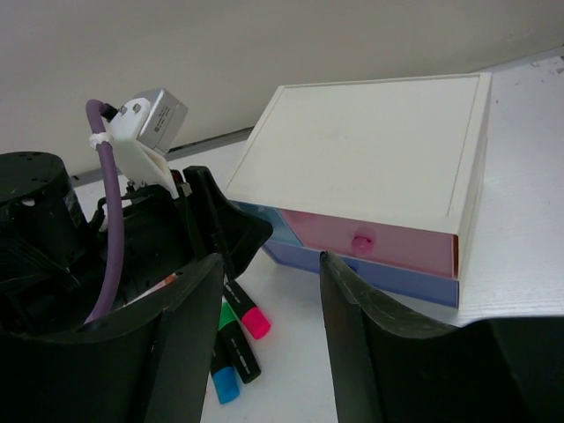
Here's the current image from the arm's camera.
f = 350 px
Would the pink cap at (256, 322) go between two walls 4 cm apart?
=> yes
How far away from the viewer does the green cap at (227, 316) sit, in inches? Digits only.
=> 17.3
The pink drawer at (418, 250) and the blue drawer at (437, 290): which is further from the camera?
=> blue drawer
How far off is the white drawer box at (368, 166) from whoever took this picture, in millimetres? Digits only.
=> 301
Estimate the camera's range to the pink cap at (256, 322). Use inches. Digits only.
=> 16.5
